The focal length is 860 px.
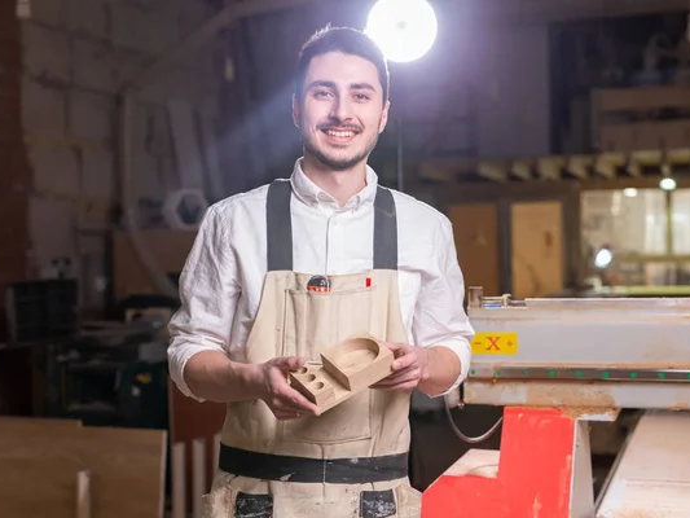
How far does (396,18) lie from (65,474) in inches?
73.1

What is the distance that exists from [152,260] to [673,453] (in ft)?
11.9

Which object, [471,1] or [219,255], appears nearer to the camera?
[219,255]

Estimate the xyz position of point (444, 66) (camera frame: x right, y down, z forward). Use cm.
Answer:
(76, -146, 653)

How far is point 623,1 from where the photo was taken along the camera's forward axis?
5496 millimetres

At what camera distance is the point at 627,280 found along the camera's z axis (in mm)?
6299

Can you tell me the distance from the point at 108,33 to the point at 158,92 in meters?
0.60

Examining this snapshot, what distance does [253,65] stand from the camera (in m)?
6.93

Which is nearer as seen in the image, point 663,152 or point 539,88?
point 663,152

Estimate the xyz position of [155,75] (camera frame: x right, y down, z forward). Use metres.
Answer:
(-1.28, -1.24, 5.82)

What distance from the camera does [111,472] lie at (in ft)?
9.26

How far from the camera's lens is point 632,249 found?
255 inches

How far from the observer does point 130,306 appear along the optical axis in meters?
4.95

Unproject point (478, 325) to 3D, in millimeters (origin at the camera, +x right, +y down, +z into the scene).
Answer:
(297, 149, 1914)

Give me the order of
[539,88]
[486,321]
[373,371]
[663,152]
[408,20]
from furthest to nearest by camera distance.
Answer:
1. [539,88]
2. [663,152]
3. [408,20]
4. [486,321]
5. [373,371]

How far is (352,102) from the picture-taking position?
1.30 metres

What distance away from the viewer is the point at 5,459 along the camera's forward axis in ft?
9.67

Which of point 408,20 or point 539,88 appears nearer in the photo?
point 408,20

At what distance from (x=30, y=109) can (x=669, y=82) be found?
14.2 ft

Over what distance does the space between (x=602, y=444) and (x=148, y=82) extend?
12.8 feet

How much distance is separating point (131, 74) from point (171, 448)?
2896 millimetres

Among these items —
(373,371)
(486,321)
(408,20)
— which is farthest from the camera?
(408,20)

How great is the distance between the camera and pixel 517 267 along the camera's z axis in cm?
556
